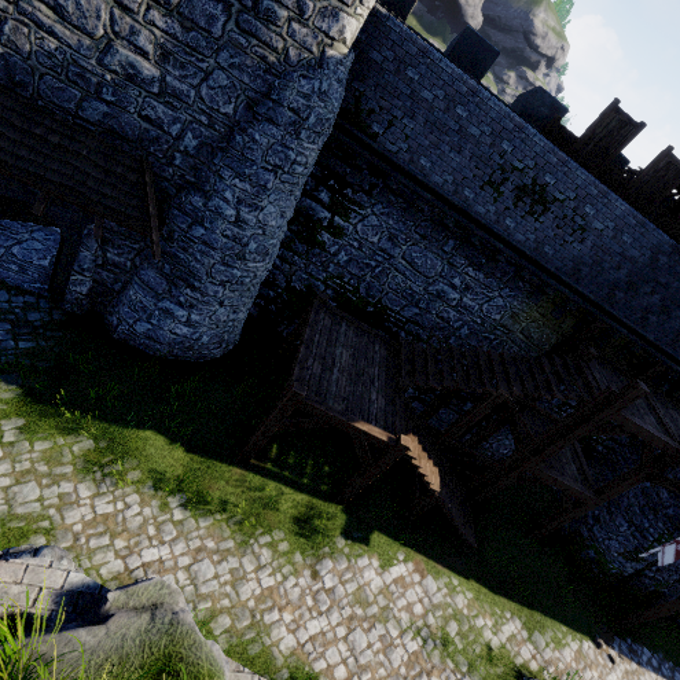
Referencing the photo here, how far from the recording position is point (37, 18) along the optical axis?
26.8 ft

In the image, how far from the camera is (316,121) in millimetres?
9407

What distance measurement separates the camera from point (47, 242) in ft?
45.4

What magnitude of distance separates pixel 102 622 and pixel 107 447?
22.9ft

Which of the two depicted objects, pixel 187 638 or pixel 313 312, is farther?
pixel 313 312

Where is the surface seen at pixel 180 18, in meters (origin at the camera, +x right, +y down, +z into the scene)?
(-3.05, -6.21, 8.18)

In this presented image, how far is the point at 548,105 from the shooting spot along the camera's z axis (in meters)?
13.7

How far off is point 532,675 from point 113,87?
17646mm

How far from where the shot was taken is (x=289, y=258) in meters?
14.1

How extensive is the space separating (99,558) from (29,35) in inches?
404

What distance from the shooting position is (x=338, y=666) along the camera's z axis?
32.8ft

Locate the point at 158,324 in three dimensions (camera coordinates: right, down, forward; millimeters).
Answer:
(-4904, -475, 12213)

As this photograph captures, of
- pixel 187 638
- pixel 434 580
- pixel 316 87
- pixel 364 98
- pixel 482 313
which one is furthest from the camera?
pixel 482 313

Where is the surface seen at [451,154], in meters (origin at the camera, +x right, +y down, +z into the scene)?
(2.93, -4.89, 11.07)

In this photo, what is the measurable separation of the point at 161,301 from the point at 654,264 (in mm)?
14034

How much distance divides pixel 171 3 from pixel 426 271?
930 centimetres

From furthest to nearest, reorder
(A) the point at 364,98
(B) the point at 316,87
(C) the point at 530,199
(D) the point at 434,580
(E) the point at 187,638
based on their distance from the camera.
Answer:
(D) the point at 434,580
(C) the point at 530,199
(A) the point at 364,98
(B) the point at 316,87
(E) the point at 187,638

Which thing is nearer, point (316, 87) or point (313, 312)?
point (316, 87)

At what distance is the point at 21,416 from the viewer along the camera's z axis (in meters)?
10.3

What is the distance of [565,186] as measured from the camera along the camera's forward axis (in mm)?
11215

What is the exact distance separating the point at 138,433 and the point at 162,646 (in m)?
7.38

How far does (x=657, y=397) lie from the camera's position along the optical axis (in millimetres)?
14844

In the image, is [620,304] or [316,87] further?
[620,304]
